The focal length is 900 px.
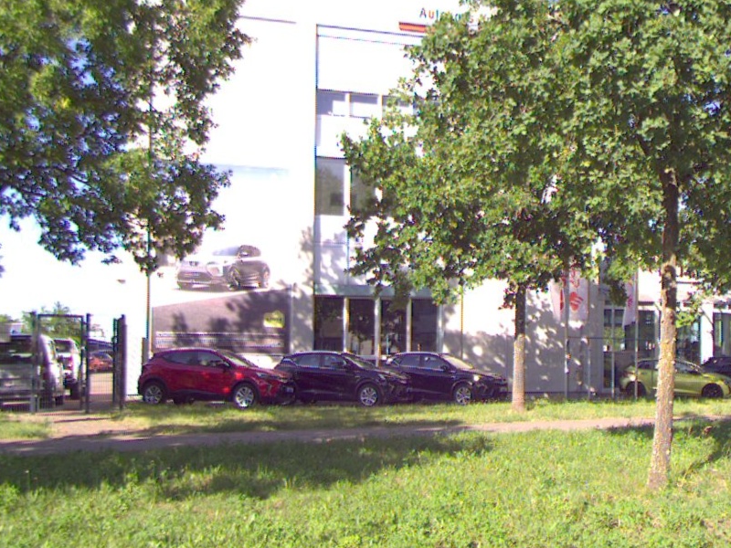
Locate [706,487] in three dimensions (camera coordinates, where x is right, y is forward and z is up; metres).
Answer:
(3.83, 9.66, -2.29)

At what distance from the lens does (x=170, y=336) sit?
2827cm

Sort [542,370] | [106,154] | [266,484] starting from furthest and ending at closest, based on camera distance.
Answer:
[542,370] > [106,154] > [266,484]

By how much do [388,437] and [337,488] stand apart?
4055 millimetres

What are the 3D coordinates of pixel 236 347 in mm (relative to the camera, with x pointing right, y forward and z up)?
(-4002, 28682, -2249)

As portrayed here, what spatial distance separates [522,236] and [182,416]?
8.54 meters

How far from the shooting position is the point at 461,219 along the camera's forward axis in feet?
71.4

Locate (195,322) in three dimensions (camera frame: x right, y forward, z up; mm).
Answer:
(-5211, 28461, -1479)

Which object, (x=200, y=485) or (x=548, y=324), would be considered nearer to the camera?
(x=200, y=485)

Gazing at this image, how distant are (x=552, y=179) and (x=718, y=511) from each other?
1160cm

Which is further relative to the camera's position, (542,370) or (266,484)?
(542,370)

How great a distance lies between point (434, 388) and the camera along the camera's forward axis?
2672cm

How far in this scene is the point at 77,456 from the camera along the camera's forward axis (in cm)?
1106

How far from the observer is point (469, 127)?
9106 mm

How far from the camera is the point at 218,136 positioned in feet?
95.2

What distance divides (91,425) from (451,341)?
1575cm

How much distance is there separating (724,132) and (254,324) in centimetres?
2132

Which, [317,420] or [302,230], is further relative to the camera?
[302,230]

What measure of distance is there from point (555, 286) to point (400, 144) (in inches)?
367

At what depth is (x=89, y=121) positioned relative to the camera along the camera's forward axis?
1730 cm

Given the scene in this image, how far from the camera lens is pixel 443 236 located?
69.1 ft

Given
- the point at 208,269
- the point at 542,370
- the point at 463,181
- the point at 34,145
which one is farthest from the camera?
the point at 542,370

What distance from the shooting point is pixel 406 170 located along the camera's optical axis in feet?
62.7
